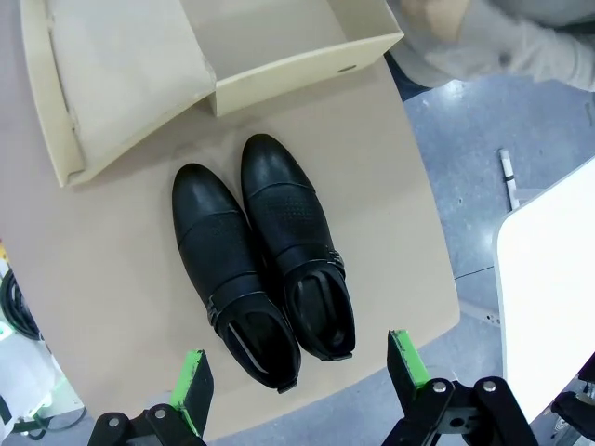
Let me know the depth of the box. Measure in m.
Around 0.335m.
Estimate how far the black shoe at 284,209 lies from the box at 110,98 in the physical scene. Measure in m.
I get 0.248m.
The black shoe at 284,209, length end to end? Measure in m.
Maybe 0.266m.
